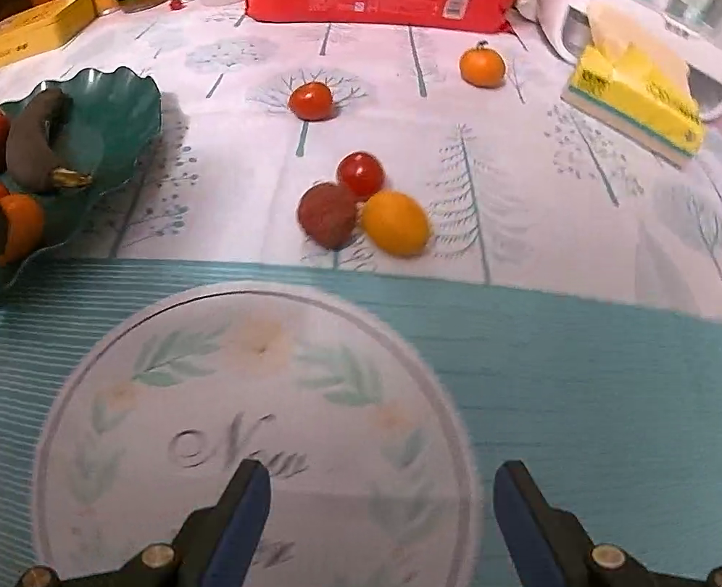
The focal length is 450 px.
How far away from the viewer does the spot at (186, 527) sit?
79mm.
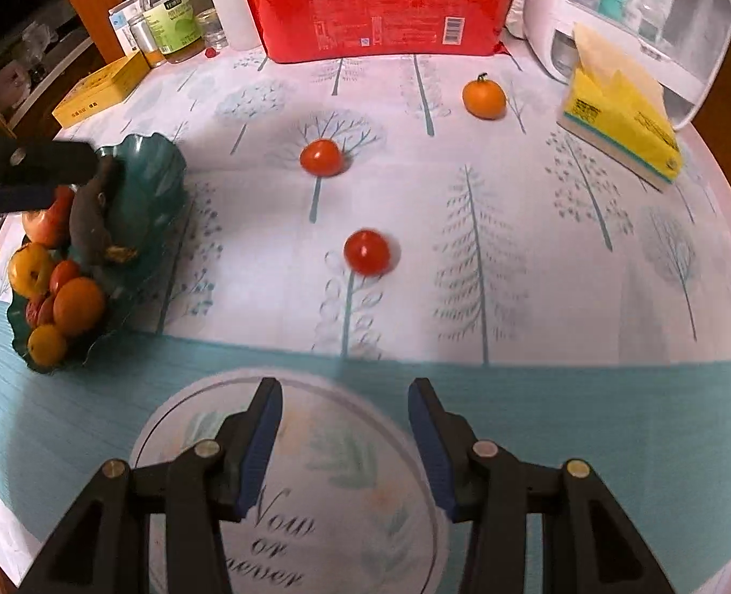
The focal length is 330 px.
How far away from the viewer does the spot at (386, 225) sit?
212mm.
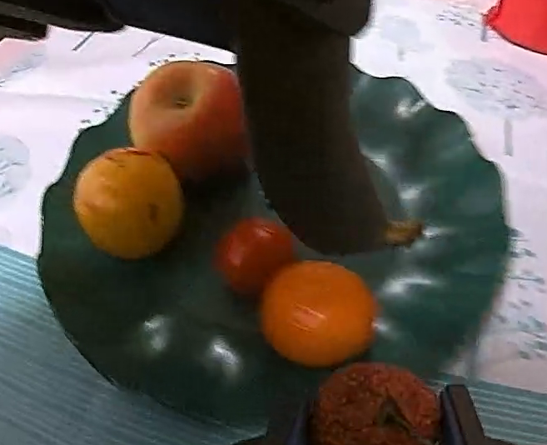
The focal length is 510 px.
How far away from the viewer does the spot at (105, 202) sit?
220mm.
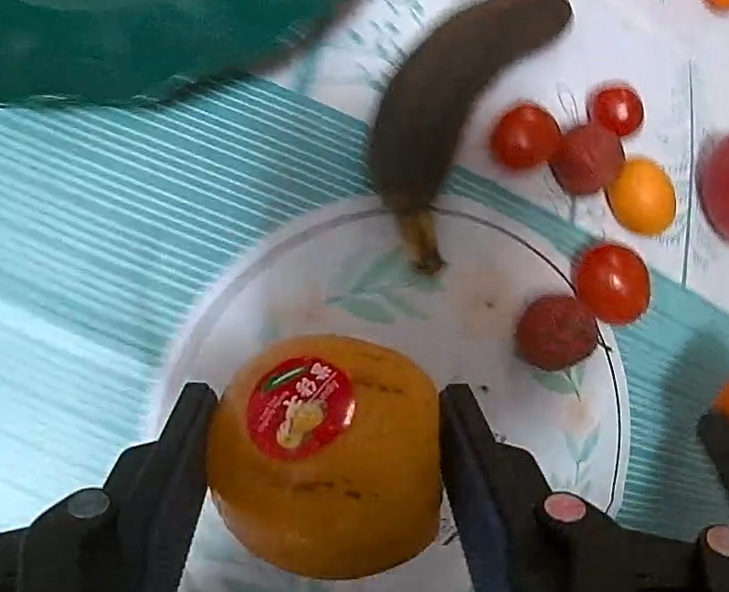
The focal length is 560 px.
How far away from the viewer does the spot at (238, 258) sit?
189mm.
